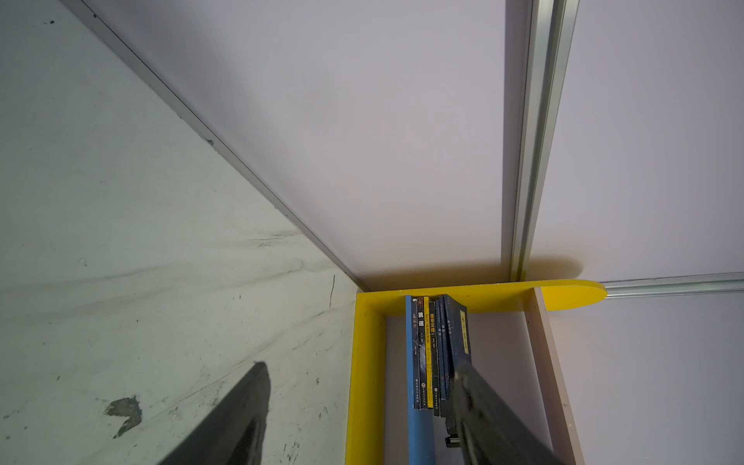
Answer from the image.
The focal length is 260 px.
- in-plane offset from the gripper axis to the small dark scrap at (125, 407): Left 205 mm, down 143 mm.
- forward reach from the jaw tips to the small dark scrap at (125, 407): 78 mm.
